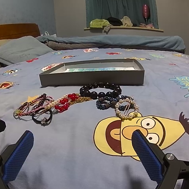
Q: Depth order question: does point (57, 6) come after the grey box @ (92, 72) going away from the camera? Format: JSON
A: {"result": true}
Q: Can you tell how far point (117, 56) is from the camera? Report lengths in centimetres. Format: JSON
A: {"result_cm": 76.9}
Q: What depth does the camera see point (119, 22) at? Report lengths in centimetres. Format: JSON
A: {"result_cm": 216.9}
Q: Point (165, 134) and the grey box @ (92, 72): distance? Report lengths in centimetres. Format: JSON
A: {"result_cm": 21.4}
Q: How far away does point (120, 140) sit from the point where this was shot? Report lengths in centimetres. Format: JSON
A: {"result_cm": 15.2}
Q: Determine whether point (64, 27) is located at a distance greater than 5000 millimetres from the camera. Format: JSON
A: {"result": false}
